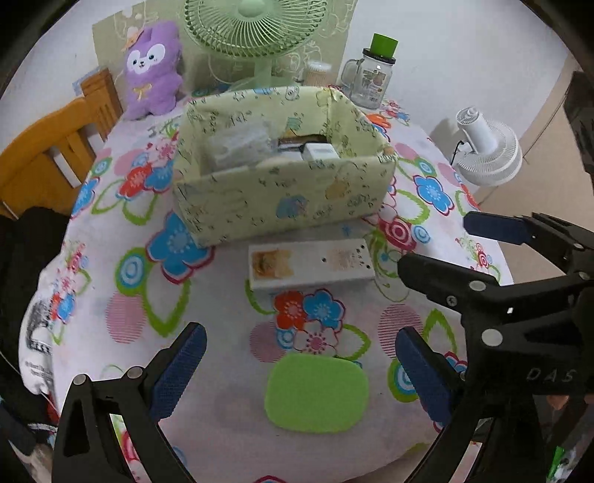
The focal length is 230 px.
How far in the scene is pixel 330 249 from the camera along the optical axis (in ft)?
0.730

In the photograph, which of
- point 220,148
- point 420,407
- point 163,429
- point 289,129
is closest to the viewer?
point 163,429

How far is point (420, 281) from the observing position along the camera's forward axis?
0.099 metres

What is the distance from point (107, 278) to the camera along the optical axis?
0.635ft

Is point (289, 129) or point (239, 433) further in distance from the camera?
point (289, 129)

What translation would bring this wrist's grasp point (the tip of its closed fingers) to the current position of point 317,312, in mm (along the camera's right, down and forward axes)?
(18, 16, 83)

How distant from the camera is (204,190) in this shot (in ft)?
0.498

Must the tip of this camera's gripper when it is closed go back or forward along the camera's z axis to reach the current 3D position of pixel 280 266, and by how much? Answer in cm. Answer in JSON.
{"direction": "forward", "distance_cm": 7.7}

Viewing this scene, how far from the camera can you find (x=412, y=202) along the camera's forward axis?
29.7 cm

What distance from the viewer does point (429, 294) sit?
0.294 ft

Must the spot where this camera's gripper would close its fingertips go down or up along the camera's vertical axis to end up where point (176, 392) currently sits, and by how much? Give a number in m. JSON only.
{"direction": "down", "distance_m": 0.019}

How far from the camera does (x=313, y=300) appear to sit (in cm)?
21.8

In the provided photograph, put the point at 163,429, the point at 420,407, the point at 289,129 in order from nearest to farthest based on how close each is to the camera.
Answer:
the point at 163,429, the point at 420,407, the point at 289,129

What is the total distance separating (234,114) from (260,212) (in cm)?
14.5

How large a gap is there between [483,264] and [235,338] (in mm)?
361

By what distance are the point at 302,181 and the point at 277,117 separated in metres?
0.148

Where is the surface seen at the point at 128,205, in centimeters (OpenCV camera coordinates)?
(-23.0, -7.2, 23.7)

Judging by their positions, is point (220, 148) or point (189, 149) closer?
point (189, 149)

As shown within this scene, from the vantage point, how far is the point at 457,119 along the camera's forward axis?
19.65 inches

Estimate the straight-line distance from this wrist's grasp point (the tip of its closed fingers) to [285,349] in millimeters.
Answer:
80

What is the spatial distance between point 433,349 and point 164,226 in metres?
0.337

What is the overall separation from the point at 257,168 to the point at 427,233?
0.240 metres

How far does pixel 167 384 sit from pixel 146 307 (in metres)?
0.162

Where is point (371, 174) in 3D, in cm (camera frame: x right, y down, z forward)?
(6.4, -7.6, 18.7)

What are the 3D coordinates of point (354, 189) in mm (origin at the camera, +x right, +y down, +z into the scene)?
(51, -65, 200)

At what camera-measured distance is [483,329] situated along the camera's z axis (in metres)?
0.051

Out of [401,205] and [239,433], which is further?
[401,205]
